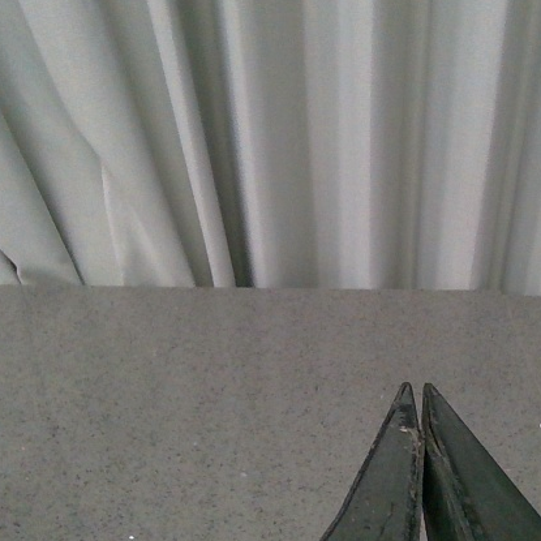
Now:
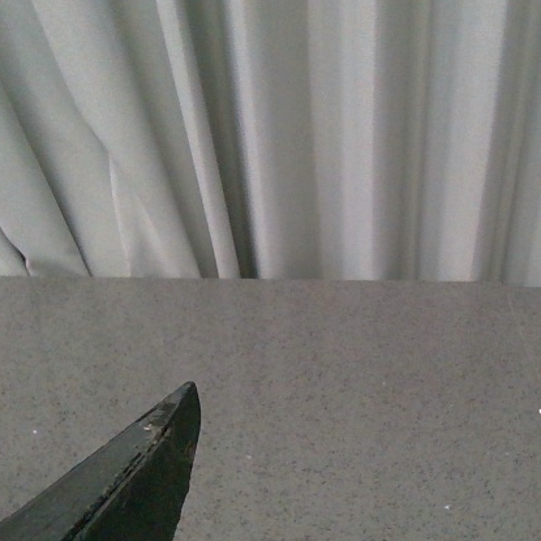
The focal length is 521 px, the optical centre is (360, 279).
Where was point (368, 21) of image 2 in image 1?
[365, 26]
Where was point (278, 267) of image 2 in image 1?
[273, 275]
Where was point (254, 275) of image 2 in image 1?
[250, 283]
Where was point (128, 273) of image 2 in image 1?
[121, 281]
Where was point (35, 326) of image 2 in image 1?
[26, 337]
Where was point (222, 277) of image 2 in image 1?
[217, 285]
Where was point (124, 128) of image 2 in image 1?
[116, 135]
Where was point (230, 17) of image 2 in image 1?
[224, 22]
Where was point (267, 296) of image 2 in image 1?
[263, 306]
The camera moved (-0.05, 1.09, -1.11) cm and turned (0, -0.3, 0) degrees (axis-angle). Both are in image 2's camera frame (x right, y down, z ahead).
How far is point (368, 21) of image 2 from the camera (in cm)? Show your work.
Same point in image 1: (365, 26)
Lens distortion: small
Corrected for the turn = (365, 26) rotated by (0, 0.3, 0) degrees = (368, 26)
Parallax in y = 26 − 21 = 5 px, too small to triangulate
Estimated depth ≈ 54.5 cm
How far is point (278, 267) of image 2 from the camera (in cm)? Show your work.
Same point in image 1: (273, 275)
Lens distortion: small
Corrected for the turn = (273, 275) rotated by (0, 0.3, 0) degrees = (276, 275)
Parallax in y = 275 − 267 = 8 px, too small to triangulate
Estimated depth ≈ 71.1 cm
